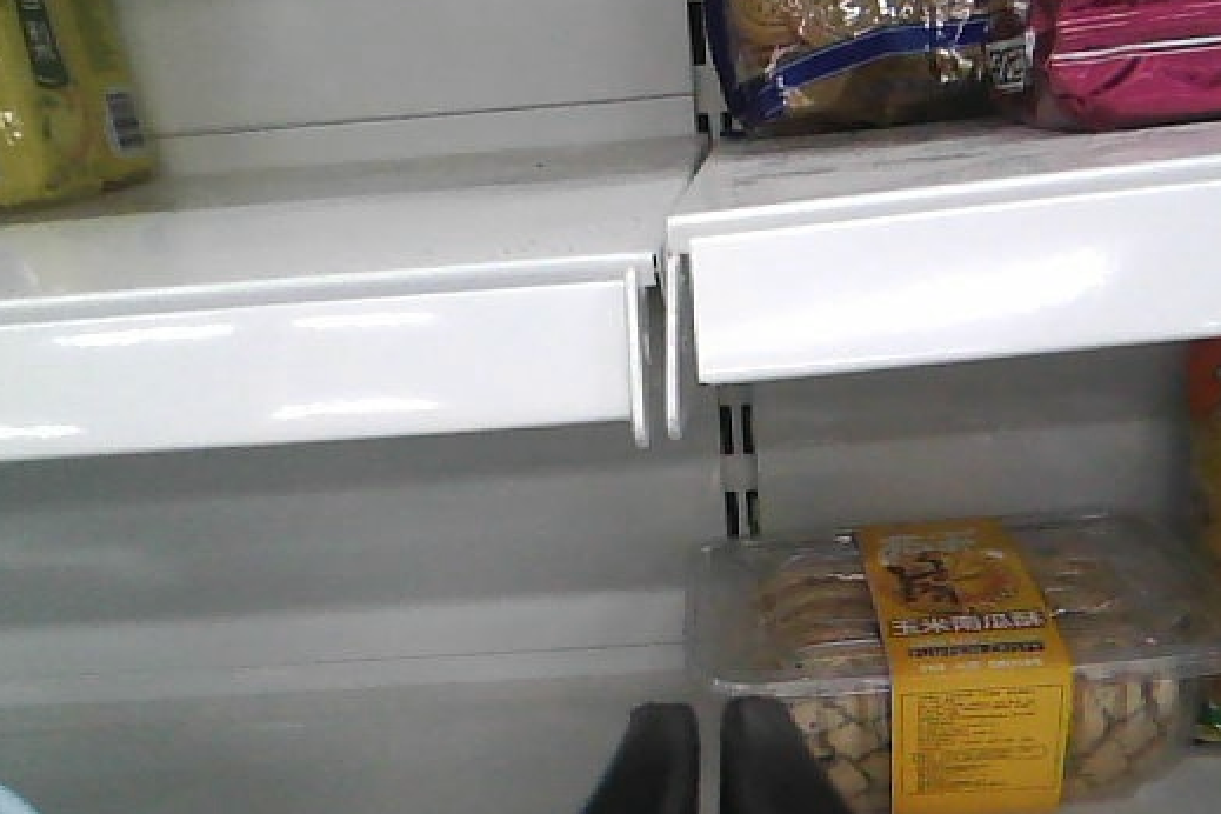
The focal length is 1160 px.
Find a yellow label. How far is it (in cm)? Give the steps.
Position in the image: (979, 669)
Endpoints: (891, 677), (1066, 654)
Apparent size = √((1066 - 891)² + (677 - 654)²) = 177 px
True size ≈ 7.2 cm
Depth = focal length × true size / apparent size = 1160 × 7.2 / 177 = 47.2 cm
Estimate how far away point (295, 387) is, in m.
0.24
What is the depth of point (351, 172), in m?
0.51
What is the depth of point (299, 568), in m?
0.65
